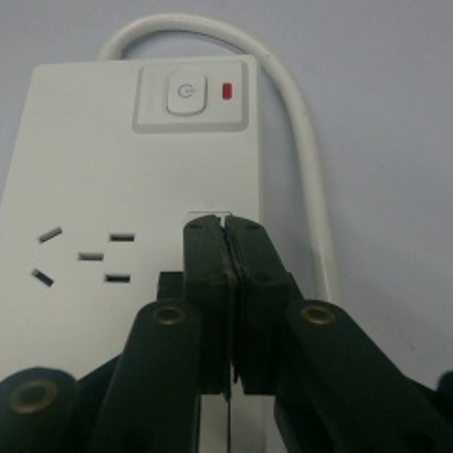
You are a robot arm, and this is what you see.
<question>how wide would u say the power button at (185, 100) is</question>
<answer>12 millimeters.</answer>
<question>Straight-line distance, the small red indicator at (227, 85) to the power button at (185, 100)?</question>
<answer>15 millimeters.</answer>
